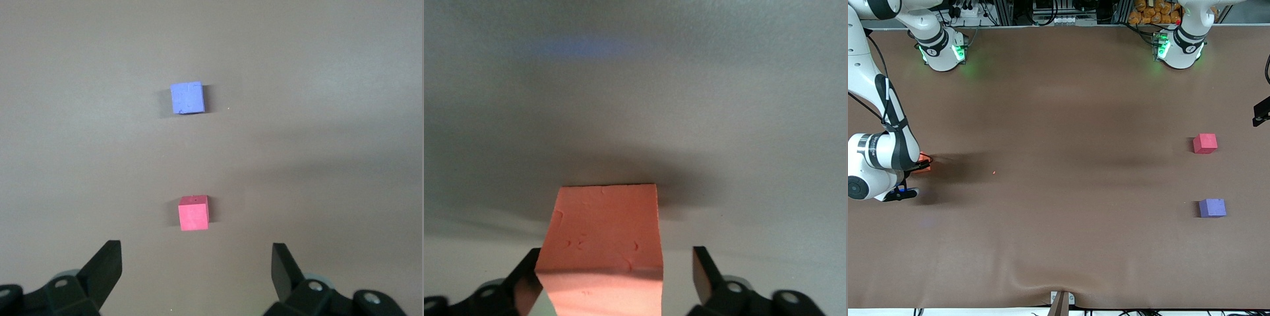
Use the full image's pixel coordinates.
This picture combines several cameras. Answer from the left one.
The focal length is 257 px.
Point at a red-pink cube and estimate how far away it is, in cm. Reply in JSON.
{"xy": [195, 213], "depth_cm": 55.2}
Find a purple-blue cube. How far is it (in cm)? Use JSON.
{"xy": [188, 98], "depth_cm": 51.0}
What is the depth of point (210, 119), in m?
0.574
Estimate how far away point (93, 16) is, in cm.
54.0
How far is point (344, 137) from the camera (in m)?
0.575
